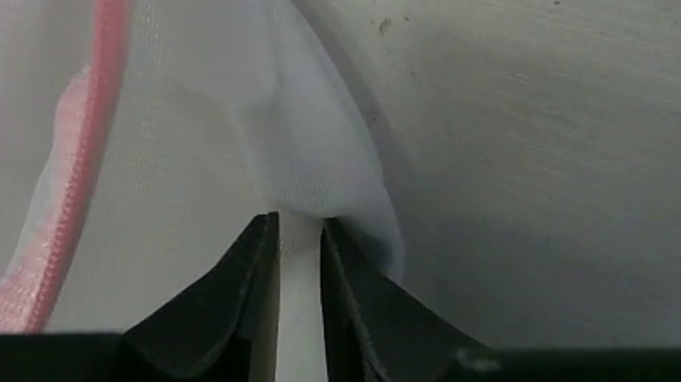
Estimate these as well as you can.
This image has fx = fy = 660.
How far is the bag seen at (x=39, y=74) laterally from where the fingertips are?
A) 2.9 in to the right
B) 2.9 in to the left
B

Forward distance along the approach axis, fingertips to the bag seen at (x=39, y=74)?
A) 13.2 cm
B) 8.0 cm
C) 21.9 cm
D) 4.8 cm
D

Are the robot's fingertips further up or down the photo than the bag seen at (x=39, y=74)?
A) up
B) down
B

